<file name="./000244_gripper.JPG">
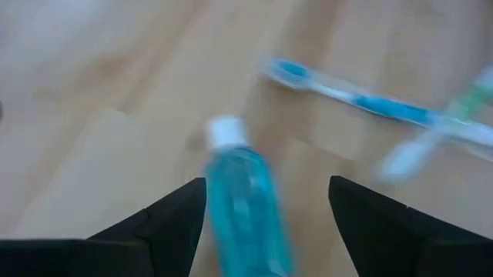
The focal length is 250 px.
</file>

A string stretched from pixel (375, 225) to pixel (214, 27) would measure 19 cm.
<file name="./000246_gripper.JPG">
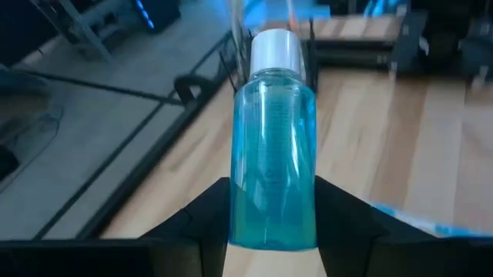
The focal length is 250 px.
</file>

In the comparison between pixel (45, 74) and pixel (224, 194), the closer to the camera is pixel (224, 194).
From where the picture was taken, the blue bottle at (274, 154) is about 9 cm away.
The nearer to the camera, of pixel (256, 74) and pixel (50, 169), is pixel (256, 74).
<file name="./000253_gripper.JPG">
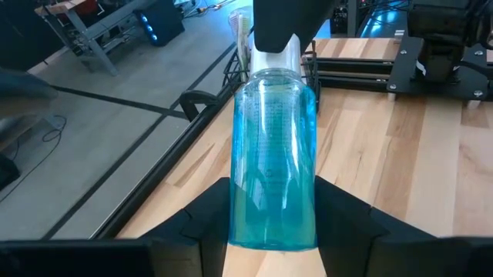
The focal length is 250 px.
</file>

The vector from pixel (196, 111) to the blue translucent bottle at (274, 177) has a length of 49 cm.
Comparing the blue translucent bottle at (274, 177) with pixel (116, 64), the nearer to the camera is the blue translucent bottle at (274, 177).
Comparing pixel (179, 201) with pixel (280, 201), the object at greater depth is pixel (179, 201).
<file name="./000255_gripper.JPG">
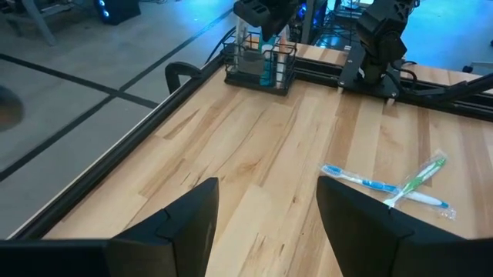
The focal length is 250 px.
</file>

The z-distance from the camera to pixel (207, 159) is 44 cm.
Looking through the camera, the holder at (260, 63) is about 50 cm away.
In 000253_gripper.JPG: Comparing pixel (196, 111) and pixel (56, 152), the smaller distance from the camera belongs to pixel (196, 111).
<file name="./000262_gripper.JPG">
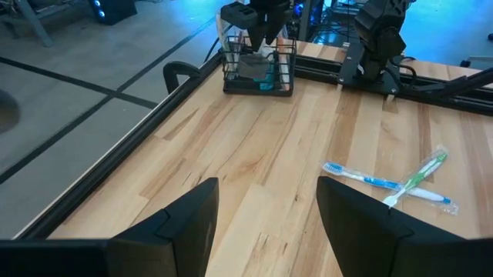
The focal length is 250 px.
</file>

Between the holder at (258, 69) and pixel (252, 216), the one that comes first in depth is pixel (252, 216).
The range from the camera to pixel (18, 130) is 175 cm.
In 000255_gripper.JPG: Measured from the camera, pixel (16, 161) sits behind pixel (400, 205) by 118 cm.
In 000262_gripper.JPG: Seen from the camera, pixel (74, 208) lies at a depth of 37 cm.
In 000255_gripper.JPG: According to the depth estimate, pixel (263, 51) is 50 cm from the camera.
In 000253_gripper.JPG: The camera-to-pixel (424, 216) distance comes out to 28 cm.
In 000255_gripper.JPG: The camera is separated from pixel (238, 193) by 39 cm.
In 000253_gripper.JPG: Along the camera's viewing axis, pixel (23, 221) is 169 cm out.
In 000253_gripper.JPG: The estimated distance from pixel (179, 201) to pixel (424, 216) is 33 cm.
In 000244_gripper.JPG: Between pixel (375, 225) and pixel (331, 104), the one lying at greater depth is pixel (331, 104).
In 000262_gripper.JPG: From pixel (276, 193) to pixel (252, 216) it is 5 cm.
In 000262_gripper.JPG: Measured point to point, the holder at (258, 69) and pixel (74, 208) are 40 cm apart.
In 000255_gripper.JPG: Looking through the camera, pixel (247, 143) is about 46 cm away.
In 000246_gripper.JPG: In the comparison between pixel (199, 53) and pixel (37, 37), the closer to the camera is pixel (199, 53).
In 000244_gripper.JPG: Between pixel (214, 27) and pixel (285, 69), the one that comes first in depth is pixel (285, 69).
